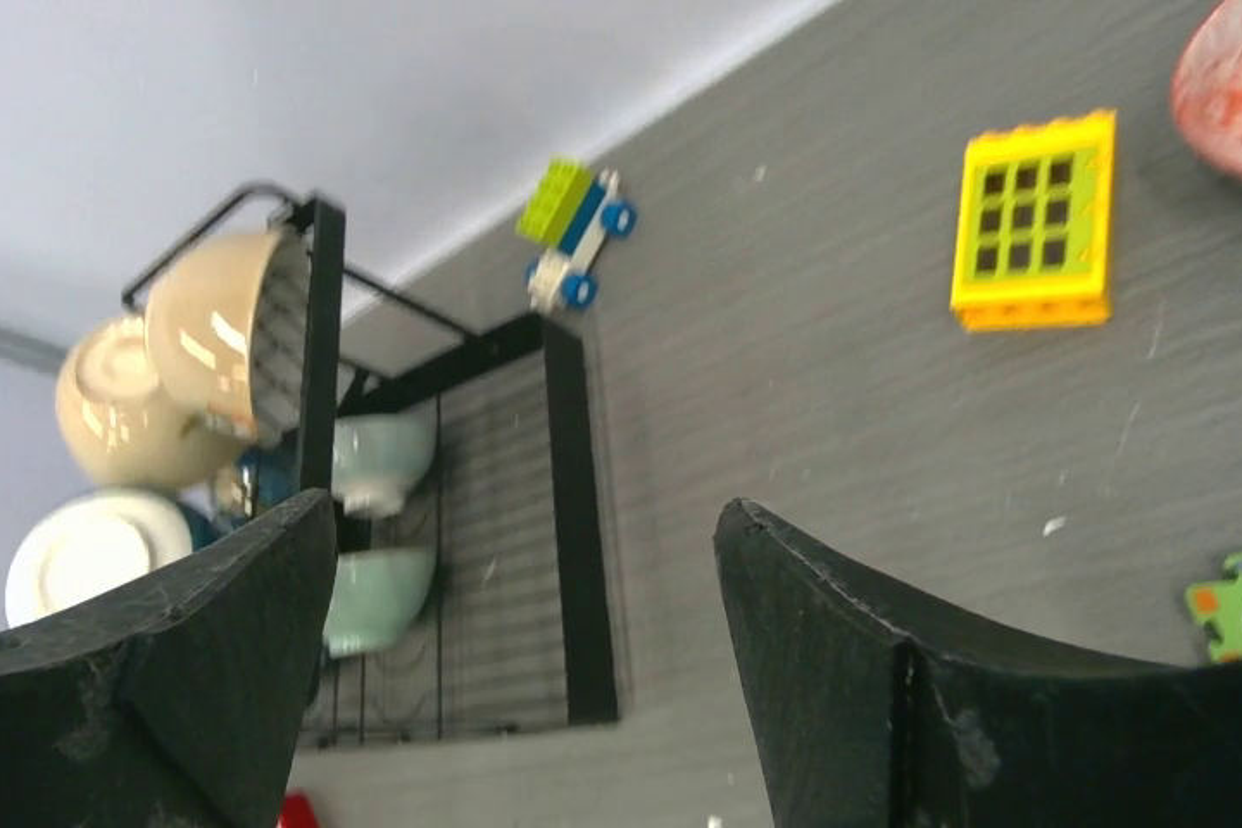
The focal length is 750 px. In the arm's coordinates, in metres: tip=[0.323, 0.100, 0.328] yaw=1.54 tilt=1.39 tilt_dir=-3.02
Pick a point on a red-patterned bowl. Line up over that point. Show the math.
Red-patterned bowl: pixel (1227, 76)
Spot straight below the gripper: (945, 675)
Error right in the image ≈ 0.179 m
Error up in the image ≈ 0.224 m
Image right, in the arm's axes = (cos(yaw), sin(yaw)) = (cos(1.54), sin(1.54)) = (0.031, 1.000)
Image up, in the arm's axes = (-sin(yaw), cos(yaw)) = (-1.000, 0.031)
Move = error right × image right + error up × image up = 0.179 × (0.031, 1.000) + 0.224 × (-1.000, 0.031) = (-0.218, 0.186) m
New position = tip + move = (0.323, 0.100) + (-0.218, 0.186) = (0.105, 0.286) m
Distance to move = √((-0.218)² + 0.186²) = 0.287 m
Lined up to begin with (within 0.02 m)? 0.287 ≥ 0.02, so no
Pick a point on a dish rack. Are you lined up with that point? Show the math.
Dish rack: pixel (501, 668)
Spot straight below the gripper: (945, 675)
Error right in the image ≈ -0.289 m
Error up in the image ≈ 0.032 m
Image right, in the arm's axes = (cos(yaw), sin(yaw)) = (cos(1.54), sin(1.54)) = (0.031, 1.000)
Image up, in the arm's axes = (-sin(yaw), cos(yaw)) = (-1.000, 0.031)
Move = error right × image right + error up × image up = -0.289 × (0.031, 1.000) + 0.032 × (-1.000, 0.031) = (-0.041, -0.288) m
New position = tip + move = (0.323, 0.100) + (-0.041, -0.288) = (0.282, -0.188) m
Distance to move = √((-0.041)² + (-0.288)²) = 0.291 m
Lined up (within 0.02 m)? 0.291 ≥ 0.02, so no
